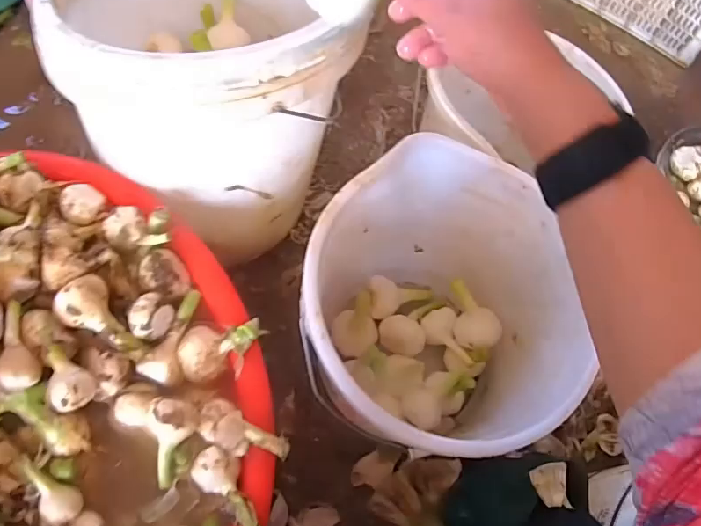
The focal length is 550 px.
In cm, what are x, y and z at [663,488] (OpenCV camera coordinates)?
(14.7, 10.3, 20.6)

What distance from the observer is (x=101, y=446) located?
41.7 centimetres

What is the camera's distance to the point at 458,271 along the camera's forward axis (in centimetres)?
66.2

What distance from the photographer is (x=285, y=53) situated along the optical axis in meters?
0.382

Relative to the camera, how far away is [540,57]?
0.247m

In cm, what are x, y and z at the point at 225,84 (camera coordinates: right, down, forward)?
(-9.0, -13.1, 37.5)

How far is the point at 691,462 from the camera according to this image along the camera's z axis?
197 mm

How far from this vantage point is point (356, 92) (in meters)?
0.869

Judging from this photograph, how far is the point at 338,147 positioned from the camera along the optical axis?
32.73 inches

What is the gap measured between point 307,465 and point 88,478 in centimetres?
29.3

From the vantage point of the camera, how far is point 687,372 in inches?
8.22

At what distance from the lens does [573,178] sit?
0.806ft

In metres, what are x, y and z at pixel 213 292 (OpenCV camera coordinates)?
(-0.124, 0.026, 0.485)
